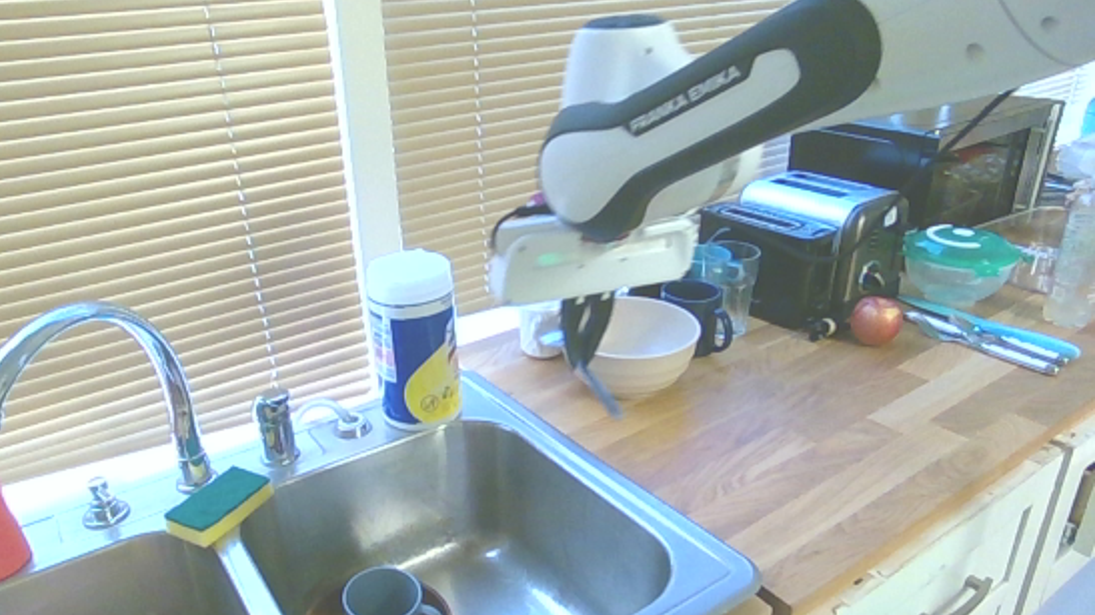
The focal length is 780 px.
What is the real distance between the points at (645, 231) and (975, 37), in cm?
35.8
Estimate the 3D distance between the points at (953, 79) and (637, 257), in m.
0.37
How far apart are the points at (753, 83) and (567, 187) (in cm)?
14.9
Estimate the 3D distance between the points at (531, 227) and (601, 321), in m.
0.14
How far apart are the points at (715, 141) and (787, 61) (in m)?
0.06
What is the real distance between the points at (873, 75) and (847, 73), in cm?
1.4
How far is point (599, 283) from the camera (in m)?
0.75
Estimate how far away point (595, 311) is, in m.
0.78
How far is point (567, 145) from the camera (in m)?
0.55
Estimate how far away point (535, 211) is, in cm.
70.5
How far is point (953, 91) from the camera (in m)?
0.41
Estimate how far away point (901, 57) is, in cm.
39.6
